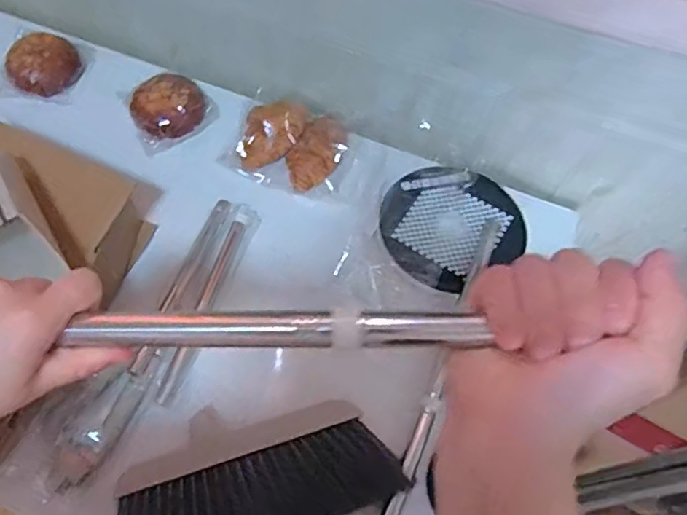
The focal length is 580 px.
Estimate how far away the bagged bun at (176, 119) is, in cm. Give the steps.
Edge pixels: (137, 136), (211, 98)
Actual span: about 11.8 cm
Apparent span = sqrt((211 - 137)^2 + (136 - 98)^2) = 83 px
Distance from the camera = focal length * actual span / apparent span = 580 * 11.8 / 83 = 82.5 cm
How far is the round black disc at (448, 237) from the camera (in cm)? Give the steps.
Edge pixels: (378, 231), (527, 231)
Actual span: about 19.0 cm
Apparent span = 527 - 378 = 149 px
Distance from the camera = focal length * actual span / apparent span = 580 * 19.0 / 149 = 74.0 cm
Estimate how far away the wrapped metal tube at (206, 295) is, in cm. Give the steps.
Edge pixels: (252, 209), (158, 404)
Actual span: about 25.9 cm
Apparent span = sqrt((252 - 158)^2 + (404 - 209)^2) = 216 px
Distance from the camera = focal length * actual span / apparent span = 580 * 25.9 / 216 = 69.5 cm
